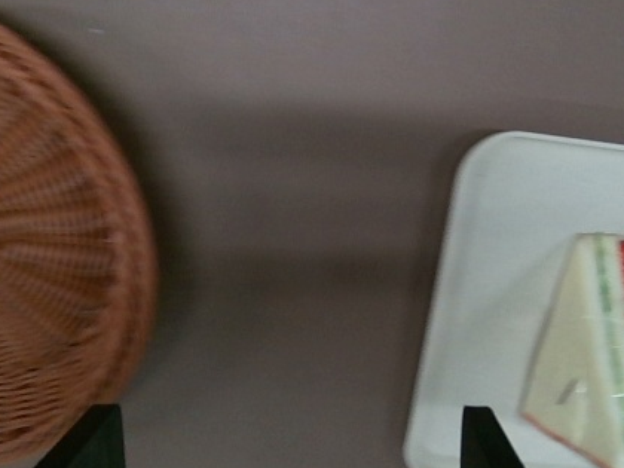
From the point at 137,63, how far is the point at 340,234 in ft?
0.534

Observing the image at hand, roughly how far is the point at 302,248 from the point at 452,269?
10.1 centimetres

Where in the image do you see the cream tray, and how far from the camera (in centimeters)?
(499, 311), 39.0 centimeters

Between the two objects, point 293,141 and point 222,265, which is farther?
point 222,265

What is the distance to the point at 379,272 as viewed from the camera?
386 millimetres

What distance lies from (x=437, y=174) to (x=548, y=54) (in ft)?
0.319

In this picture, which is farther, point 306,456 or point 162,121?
point 306,456

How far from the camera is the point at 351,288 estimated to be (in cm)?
39.0

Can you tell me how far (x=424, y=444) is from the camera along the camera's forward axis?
42.5 cm

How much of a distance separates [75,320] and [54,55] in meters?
0.167

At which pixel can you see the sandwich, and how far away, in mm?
[612, 364], 326 mm

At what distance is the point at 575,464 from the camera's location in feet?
1.403

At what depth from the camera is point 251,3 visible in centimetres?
33.5

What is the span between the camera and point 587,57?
0.337 meters

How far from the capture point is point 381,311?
1.297 feet

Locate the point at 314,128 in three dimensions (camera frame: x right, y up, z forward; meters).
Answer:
(0.002, 0.065, 0.357)

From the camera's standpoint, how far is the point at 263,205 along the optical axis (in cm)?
37.4

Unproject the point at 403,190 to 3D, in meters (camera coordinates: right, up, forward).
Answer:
(0.059, 0.028, 0.367)
